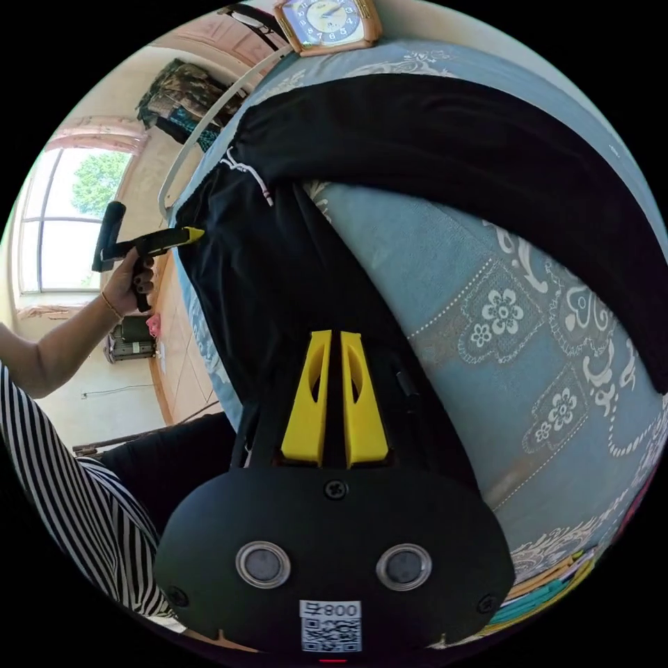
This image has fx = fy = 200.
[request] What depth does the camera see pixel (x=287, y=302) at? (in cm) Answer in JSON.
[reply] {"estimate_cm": 19.0}
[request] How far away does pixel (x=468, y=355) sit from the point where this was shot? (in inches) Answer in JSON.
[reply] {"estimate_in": 4.8}
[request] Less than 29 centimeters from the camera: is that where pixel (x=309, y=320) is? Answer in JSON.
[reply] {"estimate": true}
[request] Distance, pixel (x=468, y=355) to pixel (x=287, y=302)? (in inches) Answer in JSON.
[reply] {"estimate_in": 6.6}
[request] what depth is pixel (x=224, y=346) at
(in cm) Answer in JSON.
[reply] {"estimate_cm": 24.5}
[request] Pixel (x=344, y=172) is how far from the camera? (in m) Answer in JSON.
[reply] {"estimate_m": 0.142}
